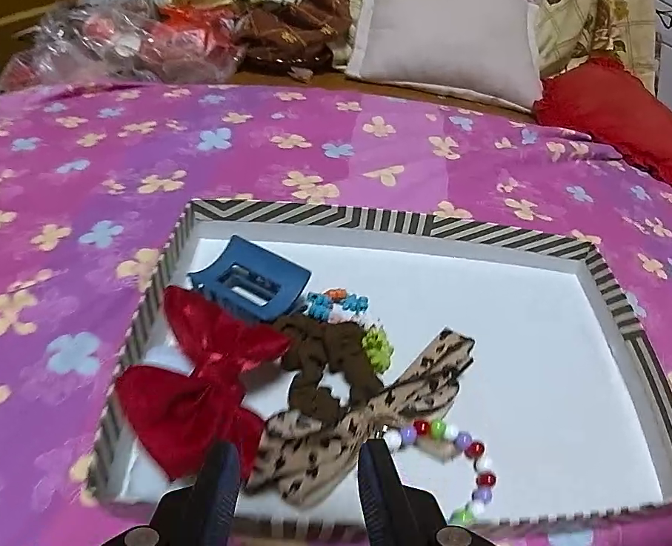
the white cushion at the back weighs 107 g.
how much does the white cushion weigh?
the white cushion weighs 107 g.

For the red cushion located at <627, 127> and the striped-rim tray located at <375, 219>, which is farther from the camera?
Comparing the striped-rim tray located at <375, 219> and the red cushion located at <627, 127>, the more distant object is the red cushion.

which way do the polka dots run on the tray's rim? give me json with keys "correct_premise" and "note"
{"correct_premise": false, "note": "the rim doesn't have polka dots, it has dark and light stripes"}

Work out how far the red bow located at <204, 387> is from the camera's viewpoint.
The z-distance from the camera to the red bow located at <204, 387> is 19 cm.

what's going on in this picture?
a gripper is over a shallow tray of hair accessories and a beaded bracelet, sitting on a floral bedspread with cushions and plastic bags behind it.

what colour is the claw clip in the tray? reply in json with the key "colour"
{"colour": "blue"}

Based on this photo, what's the distance between the red bow located at <204, 387> and the striped-rim tray located at <375, 219>?
The direct distance between the red bow located at <204, 387> and the striped-rim tray located at <375, 219> works out to 20 cm.

